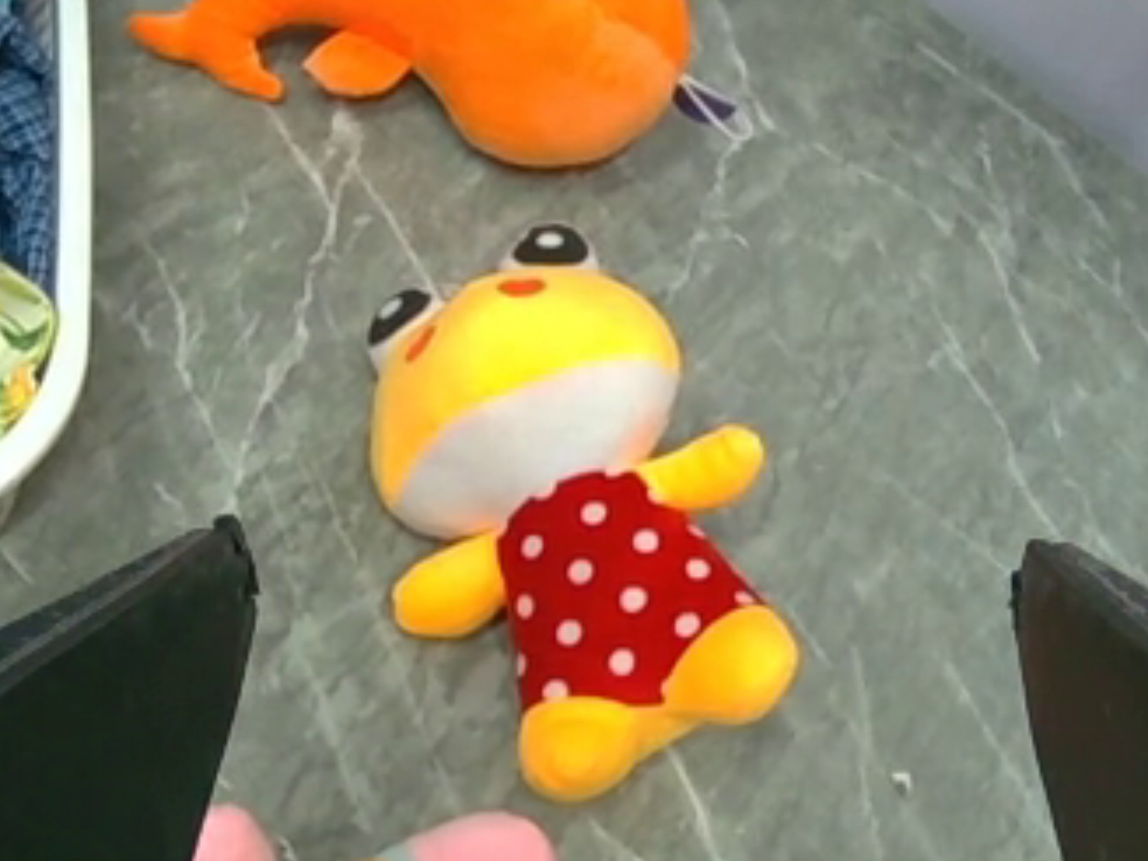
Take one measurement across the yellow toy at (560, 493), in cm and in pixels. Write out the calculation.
Physical span ≈ 16.8 cm
Endpoints: (462, 291), (679, 738)
Span in the image = √((679 − 462)² + (738 − 291)²) = 497 px
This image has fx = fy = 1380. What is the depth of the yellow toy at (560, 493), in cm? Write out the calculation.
Distance from the camera = focal length × physical span ÷ span in the image = 1380 × 16.8 ÷ 497 = 46.6 cm
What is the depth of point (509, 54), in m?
0.568
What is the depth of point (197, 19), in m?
0.584
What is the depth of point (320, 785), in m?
0.437
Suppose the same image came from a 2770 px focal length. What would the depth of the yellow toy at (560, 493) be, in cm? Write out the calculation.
Distance from the camera = focal length × physical span ÷ span in the image = 2770 × 16.8 ÷ 497 = 93.6 cm
